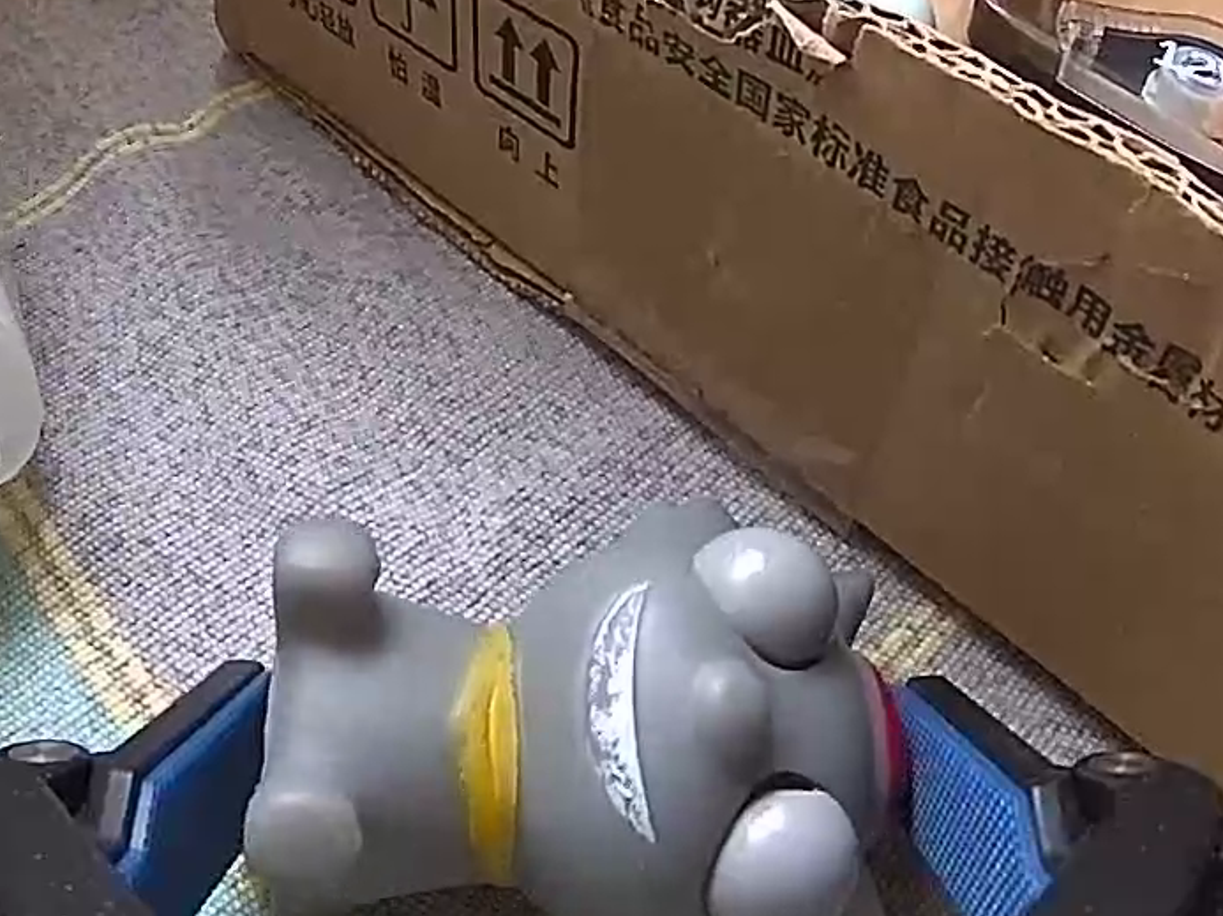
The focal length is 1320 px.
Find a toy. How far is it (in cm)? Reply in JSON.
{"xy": [667, 752], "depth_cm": 10.9}
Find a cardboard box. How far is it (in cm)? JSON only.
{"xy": [971, 315], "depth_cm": 13.7}
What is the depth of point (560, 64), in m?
0.165
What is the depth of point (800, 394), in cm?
16.5
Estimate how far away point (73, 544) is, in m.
0.173
